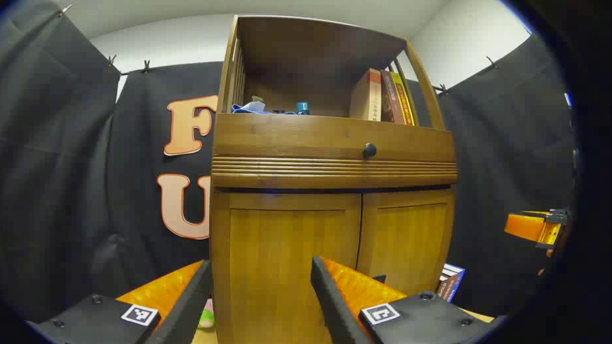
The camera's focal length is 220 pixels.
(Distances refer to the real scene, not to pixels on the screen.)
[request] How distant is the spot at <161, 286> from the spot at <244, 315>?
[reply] 35.0 centimeters
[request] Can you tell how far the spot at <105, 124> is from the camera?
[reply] 61.3 centimeters
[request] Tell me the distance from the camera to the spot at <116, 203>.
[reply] 62.0 centimeters
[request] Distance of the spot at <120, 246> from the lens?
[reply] 59.2 centimeters
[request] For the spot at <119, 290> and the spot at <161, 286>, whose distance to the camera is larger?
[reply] The spot at <119, 290>
